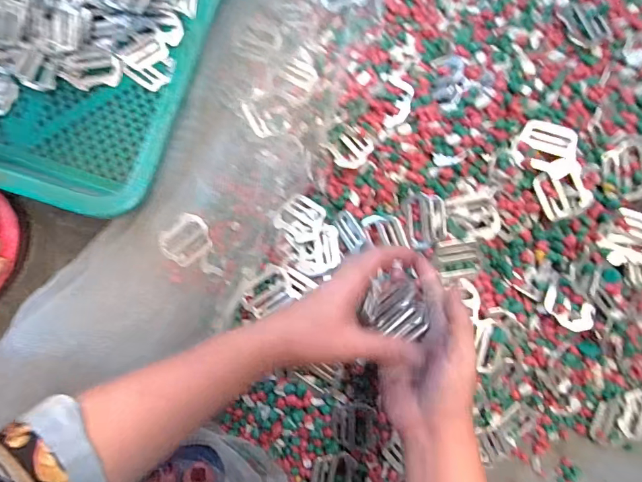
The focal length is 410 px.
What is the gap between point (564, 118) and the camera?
1.391 ft

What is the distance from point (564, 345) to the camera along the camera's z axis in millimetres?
456

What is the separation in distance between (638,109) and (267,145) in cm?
39.7

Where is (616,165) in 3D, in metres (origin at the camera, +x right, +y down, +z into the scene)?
(0.298, -0.077, 0.418)

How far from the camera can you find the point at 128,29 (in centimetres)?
48.1

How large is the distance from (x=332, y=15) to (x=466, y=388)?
0.420m

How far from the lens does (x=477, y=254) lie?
0.446 meters

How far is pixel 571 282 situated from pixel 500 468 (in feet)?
0.821

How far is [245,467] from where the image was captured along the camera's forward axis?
436 mm

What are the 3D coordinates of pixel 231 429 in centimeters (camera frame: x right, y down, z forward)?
(-9.9, 20.9, 45.8)

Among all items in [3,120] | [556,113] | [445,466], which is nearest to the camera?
[445,466]

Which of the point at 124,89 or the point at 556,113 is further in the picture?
the point at 124,89

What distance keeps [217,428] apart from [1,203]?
330 millimetres

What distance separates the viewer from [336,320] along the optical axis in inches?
12.38

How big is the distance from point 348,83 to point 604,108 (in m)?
0.266

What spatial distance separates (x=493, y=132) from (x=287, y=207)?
23.2cm

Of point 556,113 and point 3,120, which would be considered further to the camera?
point 3,120

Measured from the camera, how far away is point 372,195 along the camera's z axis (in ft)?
1.521

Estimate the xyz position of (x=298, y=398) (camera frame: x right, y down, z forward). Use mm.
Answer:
(-24, 169, 445)

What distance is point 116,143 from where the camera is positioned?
1.567ft

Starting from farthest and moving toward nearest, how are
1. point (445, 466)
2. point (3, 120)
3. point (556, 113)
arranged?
point (3, 120) → point (556, 113) → point (445, 466)

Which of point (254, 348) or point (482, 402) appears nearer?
point (254, 348)

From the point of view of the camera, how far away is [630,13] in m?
0.443
